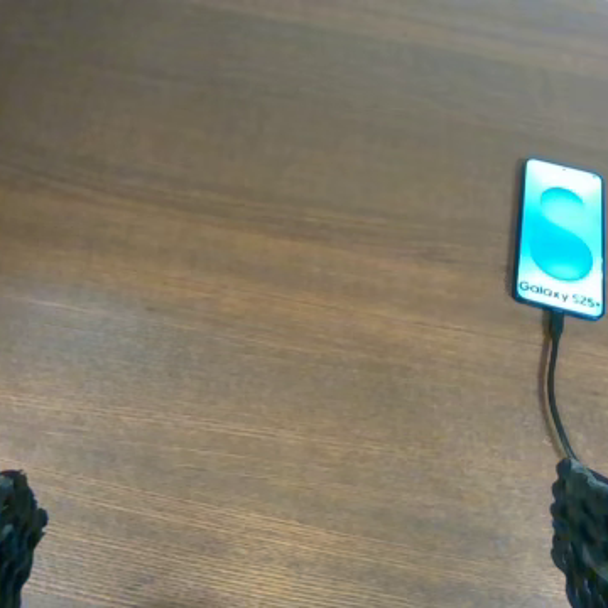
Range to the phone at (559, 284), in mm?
457 mm
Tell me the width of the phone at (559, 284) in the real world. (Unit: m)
0.079 m
